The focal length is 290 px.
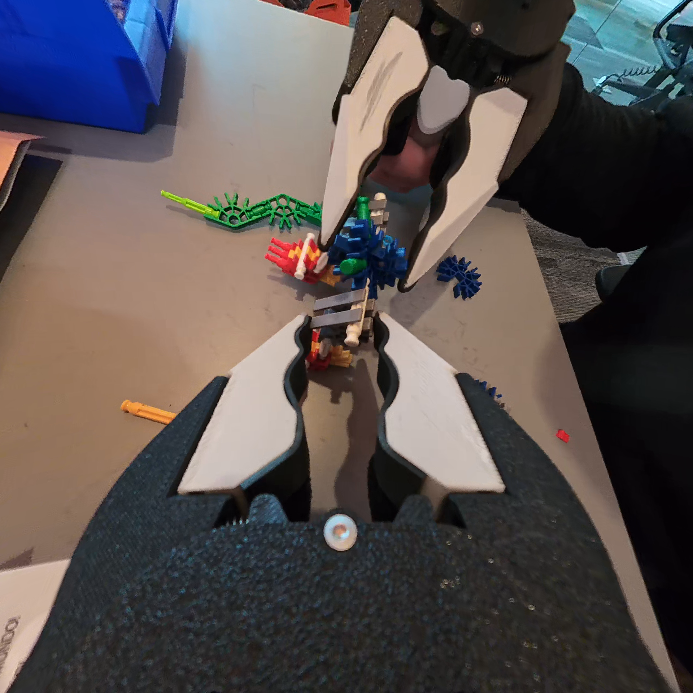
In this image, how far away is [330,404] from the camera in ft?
0.595

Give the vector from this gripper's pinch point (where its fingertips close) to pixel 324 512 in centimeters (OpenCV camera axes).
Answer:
(-1.2, 10.7, 0.9)

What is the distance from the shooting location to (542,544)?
0.053 meters

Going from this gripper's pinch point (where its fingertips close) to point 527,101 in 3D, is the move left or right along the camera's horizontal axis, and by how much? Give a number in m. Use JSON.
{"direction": "right", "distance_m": 0.084}

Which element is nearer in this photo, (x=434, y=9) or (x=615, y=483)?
(x=434, y=9)

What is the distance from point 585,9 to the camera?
2.679 m

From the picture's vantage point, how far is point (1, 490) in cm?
13.2

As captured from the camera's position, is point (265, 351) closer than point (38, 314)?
Yes

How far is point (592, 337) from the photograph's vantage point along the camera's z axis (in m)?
0.302

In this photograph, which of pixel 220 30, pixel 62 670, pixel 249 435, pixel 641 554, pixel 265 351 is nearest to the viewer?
pixel 62 670

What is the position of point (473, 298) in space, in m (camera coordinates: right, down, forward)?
(0.104, -0.040, 0.240)

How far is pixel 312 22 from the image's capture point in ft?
1.053

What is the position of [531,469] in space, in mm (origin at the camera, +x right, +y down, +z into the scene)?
(42, 28, 66)

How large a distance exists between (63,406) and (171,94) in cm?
25.1

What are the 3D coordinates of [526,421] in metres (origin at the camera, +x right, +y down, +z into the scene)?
(0.131, 0.054, 0.212)

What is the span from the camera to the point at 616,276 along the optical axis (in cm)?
43.9

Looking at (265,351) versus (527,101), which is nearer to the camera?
(265,351)

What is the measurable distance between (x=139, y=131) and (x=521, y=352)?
33.5 centimetres

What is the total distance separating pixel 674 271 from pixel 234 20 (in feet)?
1.532

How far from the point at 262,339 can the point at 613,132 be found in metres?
0.324

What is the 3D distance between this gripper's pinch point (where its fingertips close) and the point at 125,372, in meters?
0.126

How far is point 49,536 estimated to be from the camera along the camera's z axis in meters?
0.131

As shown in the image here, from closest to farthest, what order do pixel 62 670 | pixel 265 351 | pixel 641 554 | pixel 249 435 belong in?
1. pixel 62 670
2. pixel 249 435
3. pixel 265 351
4. pixel 641 554

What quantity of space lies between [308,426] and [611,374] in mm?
284

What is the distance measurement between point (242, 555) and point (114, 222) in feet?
0.737

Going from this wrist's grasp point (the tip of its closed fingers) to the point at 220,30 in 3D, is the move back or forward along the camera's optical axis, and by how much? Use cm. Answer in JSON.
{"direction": "forward", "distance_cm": 12.7}

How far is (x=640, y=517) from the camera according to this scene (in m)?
0.238
